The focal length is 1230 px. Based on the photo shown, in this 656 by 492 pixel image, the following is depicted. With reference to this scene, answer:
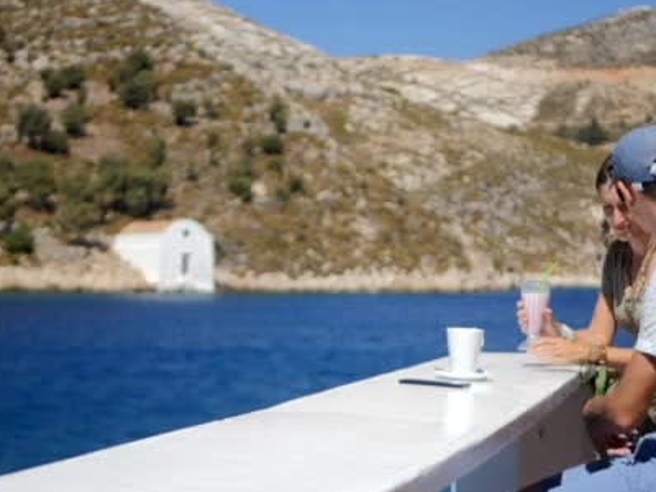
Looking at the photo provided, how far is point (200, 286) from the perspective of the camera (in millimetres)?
49668

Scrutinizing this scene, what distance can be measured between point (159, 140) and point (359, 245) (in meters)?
9.73

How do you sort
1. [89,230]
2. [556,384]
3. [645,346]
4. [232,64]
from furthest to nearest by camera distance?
[232,64] > [89,230] > [556,384] > [645,346]

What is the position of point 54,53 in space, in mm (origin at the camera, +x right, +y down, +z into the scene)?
(-13084, -9238, 59058)

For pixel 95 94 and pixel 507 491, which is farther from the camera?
pixel 95 94

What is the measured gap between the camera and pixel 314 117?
198 ft

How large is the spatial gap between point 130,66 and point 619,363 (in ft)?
184

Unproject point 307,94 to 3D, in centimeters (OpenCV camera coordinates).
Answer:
(-112, -830, 6707)

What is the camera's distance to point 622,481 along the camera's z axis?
6.37ft

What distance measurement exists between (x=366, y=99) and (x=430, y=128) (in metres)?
4.32

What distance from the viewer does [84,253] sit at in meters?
48.2

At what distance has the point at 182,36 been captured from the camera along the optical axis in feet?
214

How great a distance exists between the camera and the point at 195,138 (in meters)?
55.0

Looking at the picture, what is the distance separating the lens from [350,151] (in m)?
59.6

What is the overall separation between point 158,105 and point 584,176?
23.8 m

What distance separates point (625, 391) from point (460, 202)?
187 ft

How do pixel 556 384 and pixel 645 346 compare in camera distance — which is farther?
pixel 556 384

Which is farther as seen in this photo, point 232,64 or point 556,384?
point 232,64

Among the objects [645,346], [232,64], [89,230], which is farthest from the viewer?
[232,64]

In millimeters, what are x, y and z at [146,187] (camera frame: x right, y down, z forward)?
(-7233, -2326, 49137)

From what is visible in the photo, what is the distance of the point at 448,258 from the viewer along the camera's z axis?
5570 centimetres

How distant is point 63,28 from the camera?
61430 mm

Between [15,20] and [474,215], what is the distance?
2474cm
